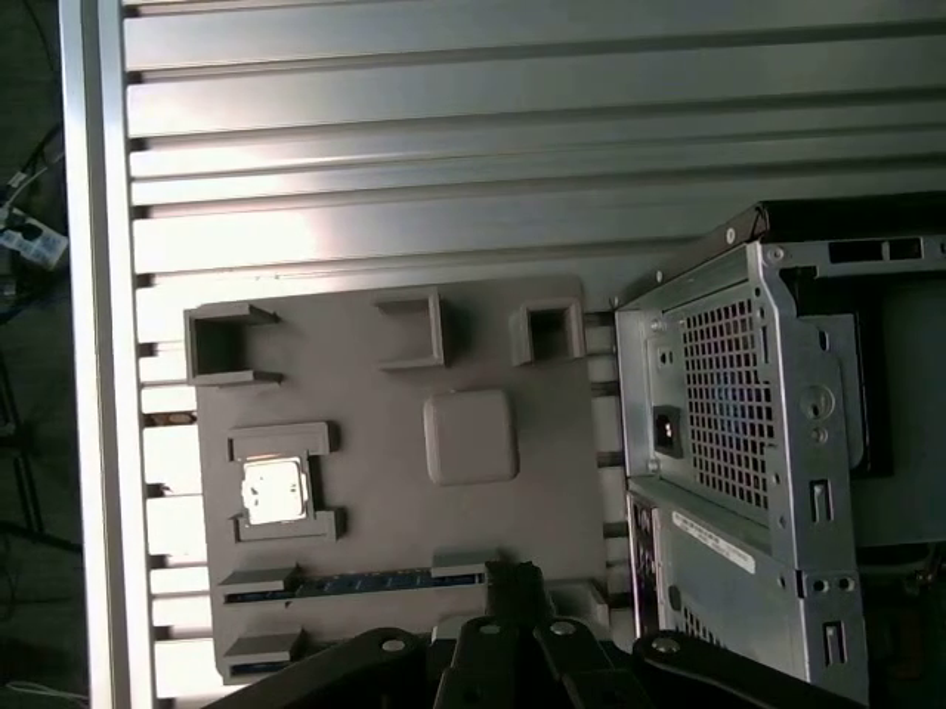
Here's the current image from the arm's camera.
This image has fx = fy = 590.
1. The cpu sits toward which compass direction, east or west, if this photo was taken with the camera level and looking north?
west
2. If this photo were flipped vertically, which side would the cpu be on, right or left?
left
